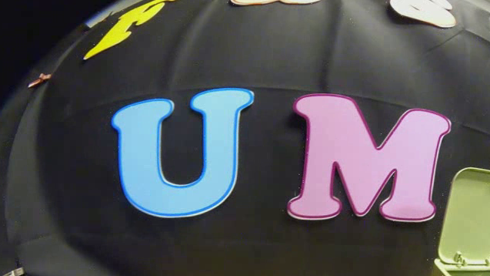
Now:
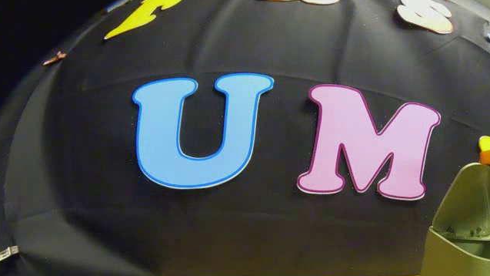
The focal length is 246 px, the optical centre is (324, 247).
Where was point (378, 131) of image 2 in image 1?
[377, 145]
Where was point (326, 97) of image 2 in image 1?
[314, 109]
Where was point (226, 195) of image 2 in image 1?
[215, 222]
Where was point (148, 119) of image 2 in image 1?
[128, 145]
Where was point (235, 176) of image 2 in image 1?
[220, 204]
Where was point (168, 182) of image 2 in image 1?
[154, 210]
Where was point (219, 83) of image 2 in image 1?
[195, 102]
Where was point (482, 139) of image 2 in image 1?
out of view
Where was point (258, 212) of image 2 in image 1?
[251, 238]
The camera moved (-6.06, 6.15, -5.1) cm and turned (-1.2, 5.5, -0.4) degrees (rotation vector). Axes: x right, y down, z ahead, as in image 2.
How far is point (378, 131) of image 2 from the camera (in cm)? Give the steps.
Same point in image 1: (377, 145)
Lens distortion: too large to triangulate
Depth by eye ~ 51.4 cm
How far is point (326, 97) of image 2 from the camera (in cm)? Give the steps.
Same point in image 1: (314, 109)
Lens distortion: too large to triangulate
Depth by eye ~ 45.1 cm
